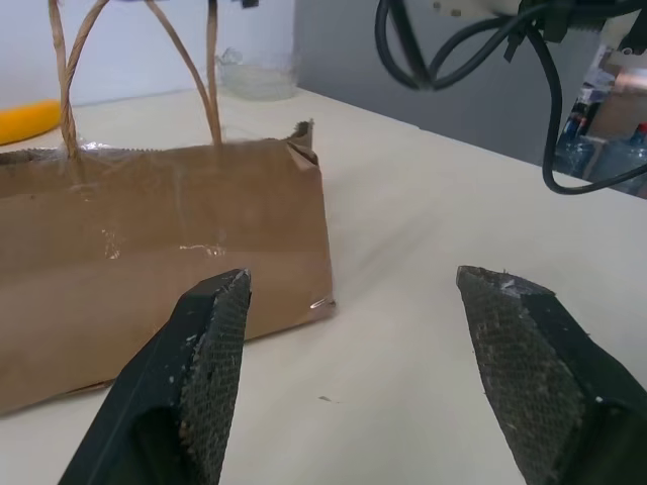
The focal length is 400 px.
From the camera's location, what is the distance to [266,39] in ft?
2.60

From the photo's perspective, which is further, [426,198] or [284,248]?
[426,198]

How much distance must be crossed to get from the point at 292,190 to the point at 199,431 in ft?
0.62

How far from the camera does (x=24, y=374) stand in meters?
0.21

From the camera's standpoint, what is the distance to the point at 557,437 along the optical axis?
0.06 meters

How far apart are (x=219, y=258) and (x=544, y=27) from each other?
0.703 ft

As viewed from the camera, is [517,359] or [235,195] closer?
[517,359]

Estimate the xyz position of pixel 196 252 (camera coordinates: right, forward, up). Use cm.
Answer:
(-7.3, 23.0, -0.4)

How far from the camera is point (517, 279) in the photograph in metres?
0.08

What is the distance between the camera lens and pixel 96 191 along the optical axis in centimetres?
20.5

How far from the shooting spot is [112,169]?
204 mm

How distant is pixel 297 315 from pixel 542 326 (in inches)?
8.32

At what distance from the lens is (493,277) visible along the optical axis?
88 mm

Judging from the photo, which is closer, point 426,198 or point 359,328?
point 359,328

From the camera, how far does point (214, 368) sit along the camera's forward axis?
0.07 m

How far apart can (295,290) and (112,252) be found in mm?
110

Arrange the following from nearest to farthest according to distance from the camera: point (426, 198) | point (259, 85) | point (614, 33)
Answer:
point (614, 33) → point (426, 198) → point (259, 85)

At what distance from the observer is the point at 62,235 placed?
20.4 cm

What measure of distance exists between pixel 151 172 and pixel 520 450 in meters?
0.20

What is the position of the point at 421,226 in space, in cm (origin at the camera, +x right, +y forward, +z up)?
(9.6, 39.4, 1.9)

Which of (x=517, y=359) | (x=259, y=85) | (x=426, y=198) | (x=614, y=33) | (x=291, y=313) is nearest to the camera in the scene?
(x=517, y=359)

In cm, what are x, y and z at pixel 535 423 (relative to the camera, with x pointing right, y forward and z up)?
(3.6, 6.8, -3.1)

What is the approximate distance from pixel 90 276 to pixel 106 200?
4.2cm
